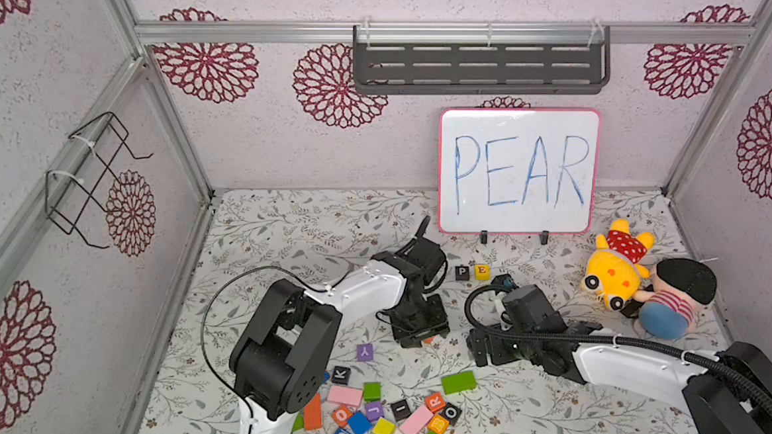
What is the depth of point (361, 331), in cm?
99.5
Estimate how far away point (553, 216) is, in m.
1.109
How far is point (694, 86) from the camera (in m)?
1.063
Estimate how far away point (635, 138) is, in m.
1.162
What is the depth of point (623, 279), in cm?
98.8
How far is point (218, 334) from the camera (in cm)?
98.5
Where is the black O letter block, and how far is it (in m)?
(451, 411), 0.872 m
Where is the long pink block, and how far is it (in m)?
(418, 419), 0.870 m
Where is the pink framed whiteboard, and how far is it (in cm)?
(502, 171), 108.6 cm
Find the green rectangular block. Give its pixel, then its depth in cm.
(461, 382), 92.2 cm
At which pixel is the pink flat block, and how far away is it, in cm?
(349, 395), 89.4 cm
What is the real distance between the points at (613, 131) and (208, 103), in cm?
92.3
